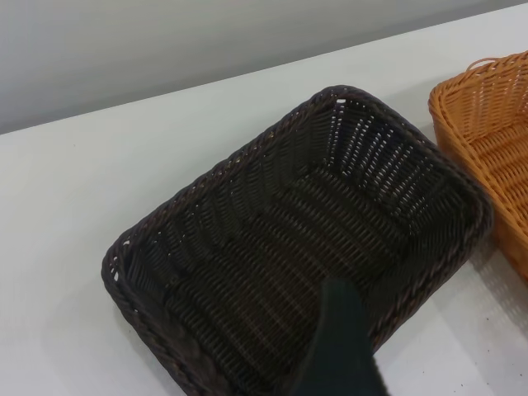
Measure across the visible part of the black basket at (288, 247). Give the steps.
True size ≈ 30.0 cm
Edge pixels: (158, 358), (437, 152)
Size in the image = √((437 - 158)² + (358 - 152)²) = 347 px
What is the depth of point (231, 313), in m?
0.475
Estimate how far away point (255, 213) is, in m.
0.526
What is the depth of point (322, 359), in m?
0.088
